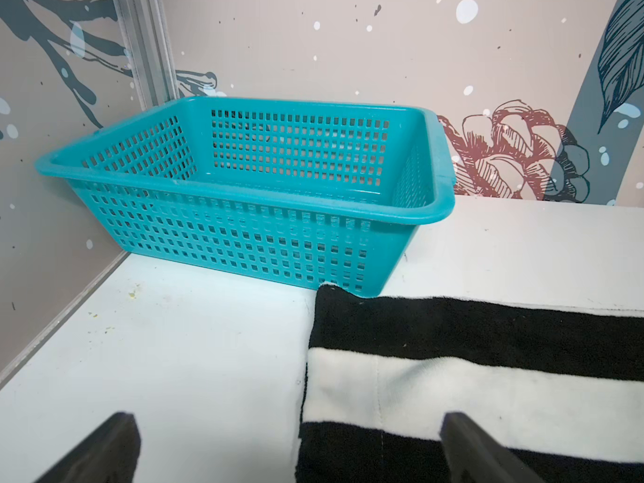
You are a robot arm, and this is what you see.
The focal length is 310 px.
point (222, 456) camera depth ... 7.2 inches.
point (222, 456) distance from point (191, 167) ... 15.0 inches.
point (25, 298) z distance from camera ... 11.1 inches.
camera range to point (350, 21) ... 15.9 inches.
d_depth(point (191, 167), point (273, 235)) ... 7.7 inches.
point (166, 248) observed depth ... 12.2 inches.
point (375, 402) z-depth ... 8.4 inches.
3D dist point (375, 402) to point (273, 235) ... 5.5 inches.
